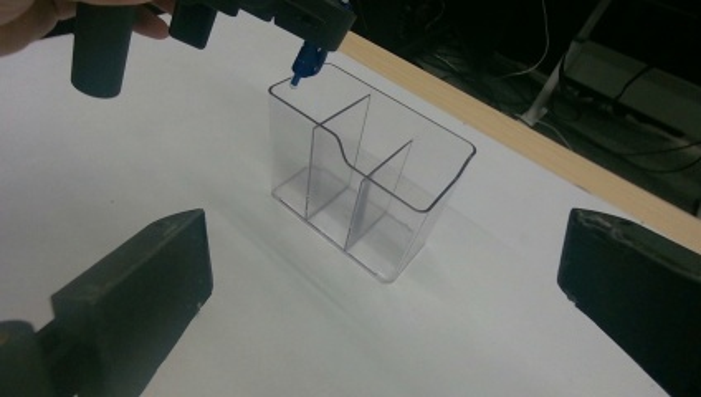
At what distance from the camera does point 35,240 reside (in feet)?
0.810

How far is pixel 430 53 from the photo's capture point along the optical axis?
1.908m

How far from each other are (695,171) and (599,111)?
471mm

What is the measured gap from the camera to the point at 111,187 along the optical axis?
286mm

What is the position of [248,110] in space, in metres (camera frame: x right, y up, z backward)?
(-0.106, 0.092, -0.376)

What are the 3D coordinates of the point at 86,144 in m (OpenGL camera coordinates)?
(-0.230, 0.046, -0.312)

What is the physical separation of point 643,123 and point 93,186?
223.8 cm

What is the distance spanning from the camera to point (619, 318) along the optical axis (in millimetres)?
69

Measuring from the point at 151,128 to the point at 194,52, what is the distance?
0.148 m

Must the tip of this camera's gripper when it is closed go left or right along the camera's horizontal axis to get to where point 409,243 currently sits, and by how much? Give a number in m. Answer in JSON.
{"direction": "right", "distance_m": 0.028}

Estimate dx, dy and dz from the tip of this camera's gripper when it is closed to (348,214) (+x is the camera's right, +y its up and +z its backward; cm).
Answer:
(-1.0, -0.5, -13.2)

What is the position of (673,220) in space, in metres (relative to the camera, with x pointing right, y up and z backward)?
(0.349, -0.025, -0.385)

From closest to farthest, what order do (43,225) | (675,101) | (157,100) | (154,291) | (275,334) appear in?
(154,291)
(275,334)
(43,225)
(157,100)
(675,101)

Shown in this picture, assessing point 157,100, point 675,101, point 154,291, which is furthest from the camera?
point 675,101

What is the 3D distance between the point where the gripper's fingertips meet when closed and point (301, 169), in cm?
14.7

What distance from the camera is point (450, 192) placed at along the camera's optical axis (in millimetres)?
230

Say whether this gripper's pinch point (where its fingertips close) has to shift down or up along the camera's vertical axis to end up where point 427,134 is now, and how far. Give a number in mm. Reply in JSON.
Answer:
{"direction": "up", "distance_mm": 49}

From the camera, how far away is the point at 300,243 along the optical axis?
278 mm

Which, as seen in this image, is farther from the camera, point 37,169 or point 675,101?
point 675,101

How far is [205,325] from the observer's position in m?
0.227

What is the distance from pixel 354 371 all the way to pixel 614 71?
156.6 cm

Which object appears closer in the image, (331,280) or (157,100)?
(331,280)

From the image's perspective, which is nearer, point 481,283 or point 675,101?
point 481,283

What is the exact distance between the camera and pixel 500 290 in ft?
0.909

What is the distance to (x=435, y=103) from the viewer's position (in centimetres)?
47.4

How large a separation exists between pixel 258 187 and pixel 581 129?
181.9 centimetres

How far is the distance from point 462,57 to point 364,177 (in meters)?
1.965
